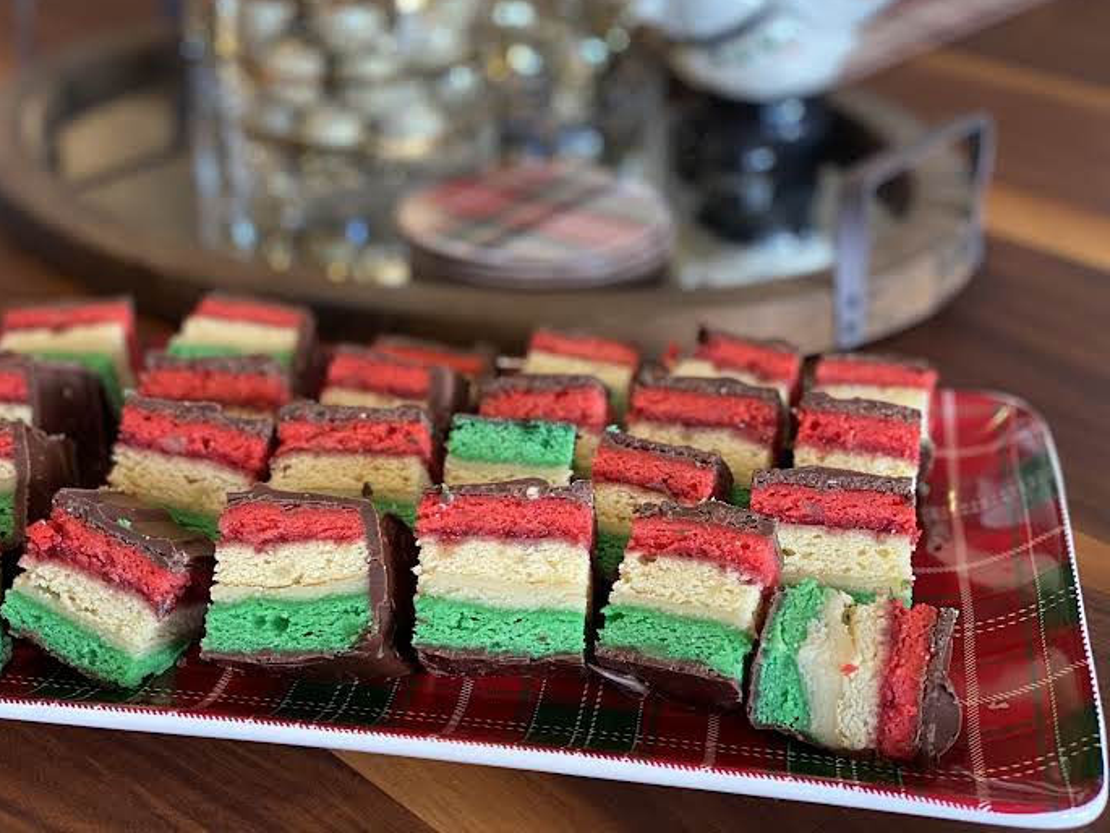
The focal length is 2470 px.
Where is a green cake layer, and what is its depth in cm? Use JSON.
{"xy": [83, 644], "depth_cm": 43.9}
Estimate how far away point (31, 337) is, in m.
0.519
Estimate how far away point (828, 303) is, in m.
0.546
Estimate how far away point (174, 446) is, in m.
0.468
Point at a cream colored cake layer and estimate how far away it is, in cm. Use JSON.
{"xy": [106, 608], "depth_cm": 44.0}
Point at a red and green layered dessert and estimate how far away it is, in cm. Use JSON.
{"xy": [310, 587], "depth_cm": 43.7}
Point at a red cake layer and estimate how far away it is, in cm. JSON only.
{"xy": [504, 519], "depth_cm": 43.6}
